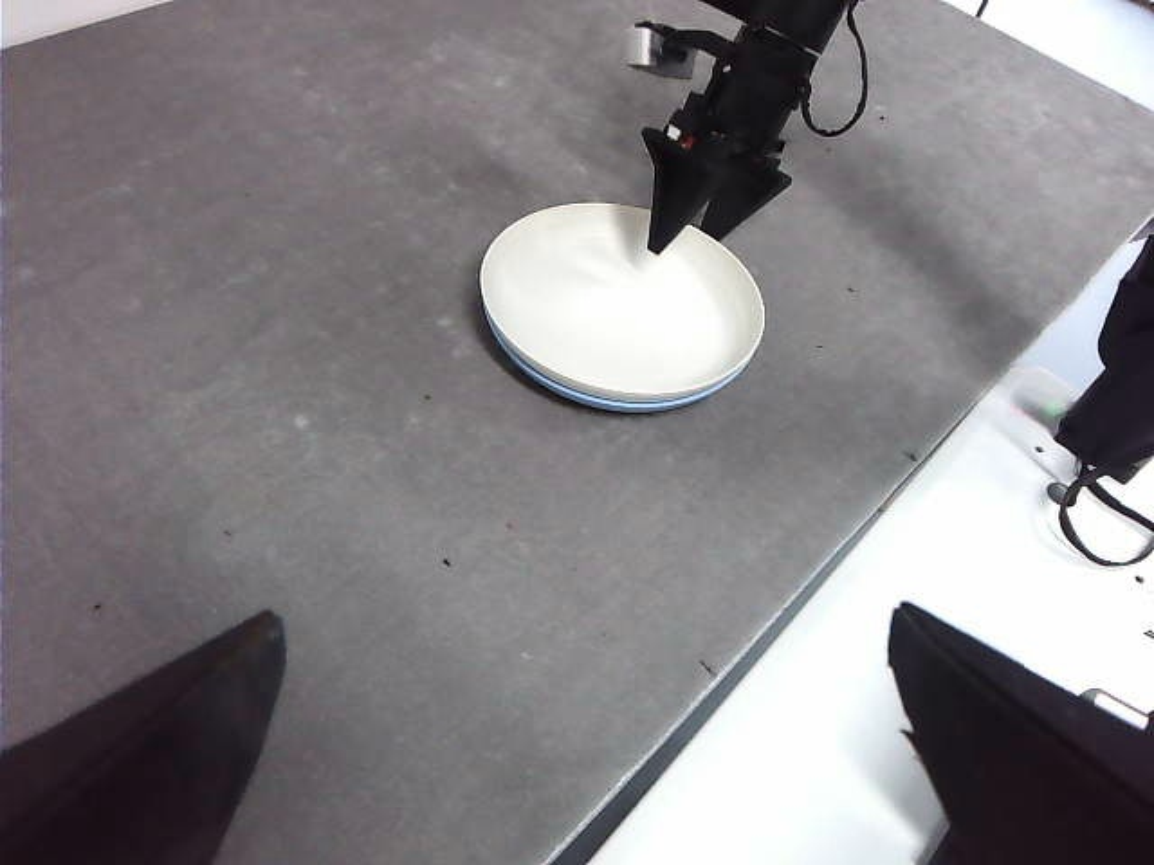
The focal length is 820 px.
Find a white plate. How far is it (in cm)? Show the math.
Position in the image: (626, 323)
Endpoints: (487, 254), (753, 352)
Size in pixels = √((753 − 487)² + (352 − 254)²) = 283 px
True size ≈ 20.0 cm
Depth = focal length × true size / size in pixels = 820 × 20.0 / 283 = 58.0 cm
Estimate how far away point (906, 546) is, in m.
0.522
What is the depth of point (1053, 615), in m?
0.506
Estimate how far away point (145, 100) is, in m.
0.681
